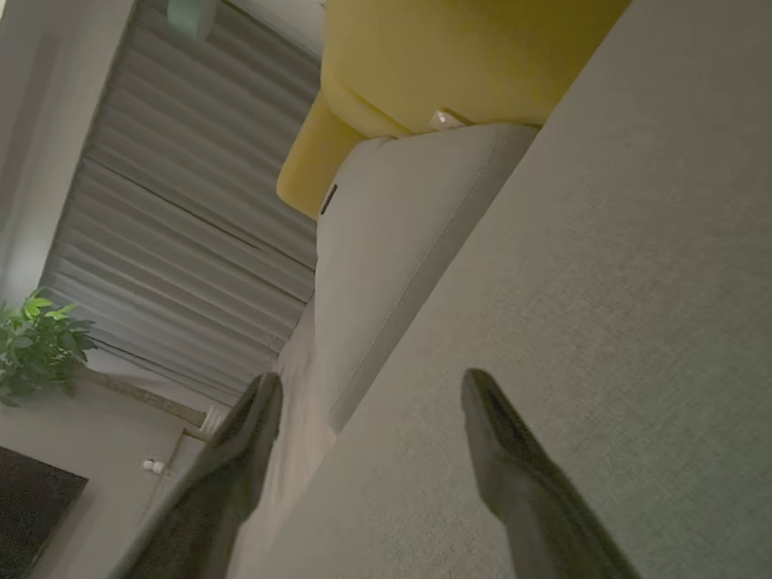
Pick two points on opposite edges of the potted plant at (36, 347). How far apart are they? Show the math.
Actual span ~ 77.1 cm
Opposite edges: (8, 405), (57, 304)
Span in the image = sqrt((57 - 8)**2 + (405 - 304)**2) = 112 px
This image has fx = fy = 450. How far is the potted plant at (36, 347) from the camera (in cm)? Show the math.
Depth = focal length * actual span / span in the image = 450 * 77.1 / 112 = 309.8 cm
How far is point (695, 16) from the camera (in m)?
0.27
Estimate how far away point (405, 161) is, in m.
0.97
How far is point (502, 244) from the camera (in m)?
0.35
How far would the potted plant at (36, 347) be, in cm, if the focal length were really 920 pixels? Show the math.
Depth = focal length * actual span / span in the image = 920 * 77.1 / 112 = 633.3 cm
